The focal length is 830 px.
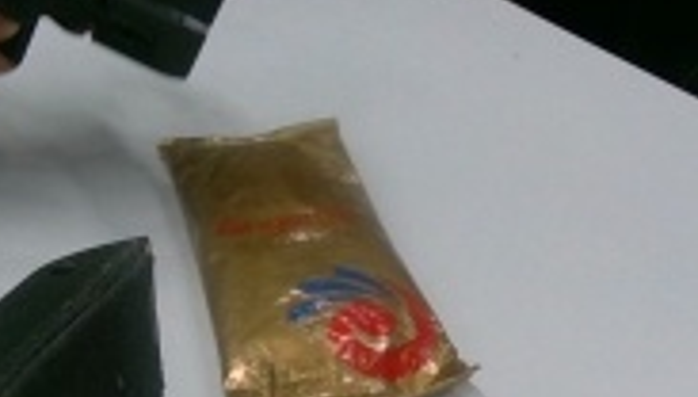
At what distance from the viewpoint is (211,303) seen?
0.343 meters

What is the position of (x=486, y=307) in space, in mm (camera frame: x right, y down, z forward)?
(63, 50, 374)

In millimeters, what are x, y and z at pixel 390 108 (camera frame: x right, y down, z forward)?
(28, -57, 534)

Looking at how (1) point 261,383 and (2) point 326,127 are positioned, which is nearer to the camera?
(1) point 261,383

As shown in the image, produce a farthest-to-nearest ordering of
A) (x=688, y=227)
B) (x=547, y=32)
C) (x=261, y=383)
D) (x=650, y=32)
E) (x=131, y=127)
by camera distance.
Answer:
(x=650, y=32) > (x=547, y=32) > (x=131, y=127) > (x=688, y=227) > (x=261, y=383)

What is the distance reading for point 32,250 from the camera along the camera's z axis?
0.381m

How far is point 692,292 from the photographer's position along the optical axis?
39.7 centimetres

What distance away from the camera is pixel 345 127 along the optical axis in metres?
0.505

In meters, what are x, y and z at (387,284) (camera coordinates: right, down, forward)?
(0.016, 0.036, 0.346)

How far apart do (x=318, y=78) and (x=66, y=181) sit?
0.194m

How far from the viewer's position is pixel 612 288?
1.290 ft

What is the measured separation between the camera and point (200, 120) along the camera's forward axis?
0.497 m

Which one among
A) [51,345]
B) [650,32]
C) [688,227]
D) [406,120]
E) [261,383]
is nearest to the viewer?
[51,345]

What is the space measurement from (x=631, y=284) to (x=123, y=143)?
28.0 centimetres

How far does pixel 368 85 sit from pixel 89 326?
1.603 ft

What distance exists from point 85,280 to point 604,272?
0.356m

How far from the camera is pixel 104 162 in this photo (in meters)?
0.450

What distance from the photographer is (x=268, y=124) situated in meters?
0.503

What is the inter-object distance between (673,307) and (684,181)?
0.431 ft

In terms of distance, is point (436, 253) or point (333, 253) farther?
point (436, 253)

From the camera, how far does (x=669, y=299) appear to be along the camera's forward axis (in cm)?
38.9

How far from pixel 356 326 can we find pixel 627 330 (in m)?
0.133

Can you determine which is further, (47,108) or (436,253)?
(47,108)
